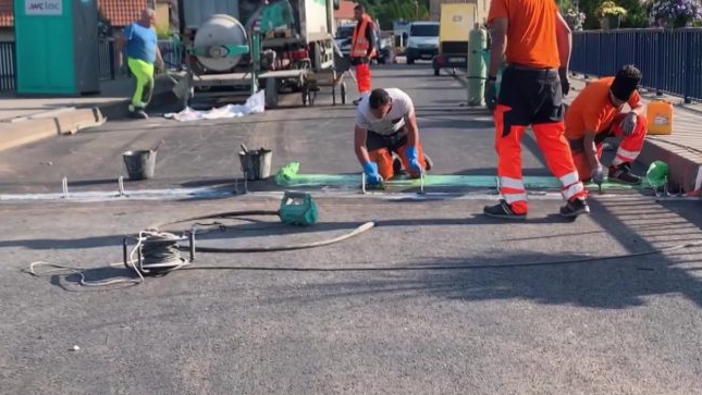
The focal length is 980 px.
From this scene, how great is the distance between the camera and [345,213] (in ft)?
25.5

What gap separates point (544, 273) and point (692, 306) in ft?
3.09

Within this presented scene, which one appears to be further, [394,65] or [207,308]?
[394,65]

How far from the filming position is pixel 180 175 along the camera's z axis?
9.95 metres

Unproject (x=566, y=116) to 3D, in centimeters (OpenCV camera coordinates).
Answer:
(192, -72, 880)

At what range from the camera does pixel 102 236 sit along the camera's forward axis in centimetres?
707

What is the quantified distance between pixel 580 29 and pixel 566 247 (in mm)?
20641

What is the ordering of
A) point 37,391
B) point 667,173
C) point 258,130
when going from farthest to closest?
1. point 258,130
2. point 667,173
3. point 37,391

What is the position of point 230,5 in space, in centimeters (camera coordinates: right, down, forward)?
(-218, -346, 1757)

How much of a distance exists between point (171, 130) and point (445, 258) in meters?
9.01

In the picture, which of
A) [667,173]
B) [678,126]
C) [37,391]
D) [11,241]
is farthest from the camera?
[678,126]

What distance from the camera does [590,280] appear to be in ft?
18.8

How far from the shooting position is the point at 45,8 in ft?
64.8

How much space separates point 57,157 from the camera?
11689mm

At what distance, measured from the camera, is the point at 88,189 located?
919 centimetres

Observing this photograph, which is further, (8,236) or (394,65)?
(394,65)

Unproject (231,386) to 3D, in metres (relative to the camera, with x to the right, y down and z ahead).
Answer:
(-0.50, 0.80, 4.14)

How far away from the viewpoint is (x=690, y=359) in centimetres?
442

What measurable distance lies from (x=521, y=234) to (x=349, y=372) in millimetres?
3012

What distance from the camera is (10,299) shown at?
18.0 ft

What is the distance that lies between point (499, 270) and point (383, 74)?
25676mm

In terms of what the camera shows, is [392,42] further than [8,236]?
Yes

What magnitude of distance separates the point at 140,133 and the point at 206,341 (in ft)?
32.7
